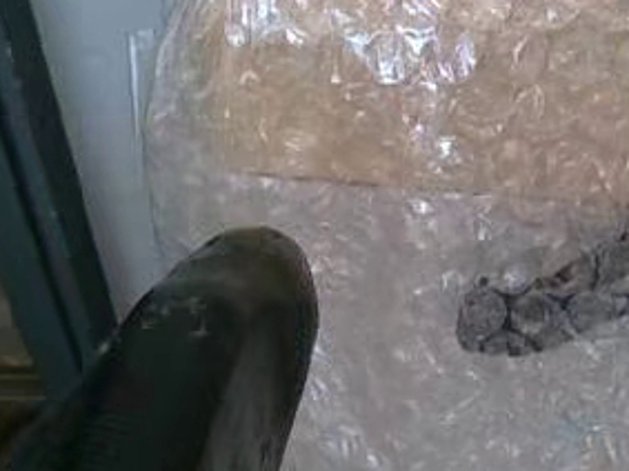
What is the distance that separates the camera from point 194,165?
7.77 inches

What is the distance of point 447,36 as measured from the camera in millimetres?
163

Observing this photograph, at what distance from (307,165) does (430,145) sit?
26mm

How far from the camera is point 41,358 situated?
2.983ft

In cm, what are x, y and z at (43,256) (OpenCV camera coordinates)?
(-24.3, 1.8, 85.8)

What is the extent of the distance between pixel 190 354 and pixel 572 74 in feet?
0.358

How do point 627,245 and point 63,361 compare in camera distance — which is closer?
point 627,245

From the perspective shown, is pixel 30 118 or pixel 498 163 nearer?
pixel 498 163

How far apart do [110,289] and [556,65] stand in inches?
31.48

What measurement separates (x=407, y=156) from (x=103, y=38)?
65.4 cm

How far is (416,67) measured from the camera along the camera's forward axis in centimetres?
16.7

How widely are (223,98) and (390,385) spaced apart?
2.84 inches

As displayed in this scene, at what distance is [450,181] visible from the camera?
17.3 centimetres

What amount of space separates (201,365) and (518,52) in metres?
0.108

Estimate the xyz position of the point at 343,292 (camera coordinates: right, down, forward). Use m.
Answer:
(0.007, 0.012, 0.194)

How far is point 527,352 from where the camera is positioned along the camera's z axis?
18.3 cm

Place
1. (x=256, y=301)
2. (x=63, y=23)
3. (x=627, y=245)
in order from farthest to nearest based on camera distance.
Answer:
(x=63, y=23) > (x=627, y=245) > (x=256, y=301)

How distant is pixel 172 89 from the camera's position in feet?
0.623

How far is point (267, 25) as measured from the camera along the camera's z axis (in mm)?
173

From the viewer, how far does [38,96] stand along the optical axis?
79.3cm

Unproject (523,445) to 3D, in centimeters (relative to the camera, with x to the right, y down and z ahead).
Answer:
(4.6, 4.6, 19.5)

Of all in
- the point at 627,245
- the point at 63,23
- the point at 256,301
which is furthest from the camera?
the point at 63,23

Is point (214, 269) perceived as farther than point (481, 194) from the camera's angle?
No
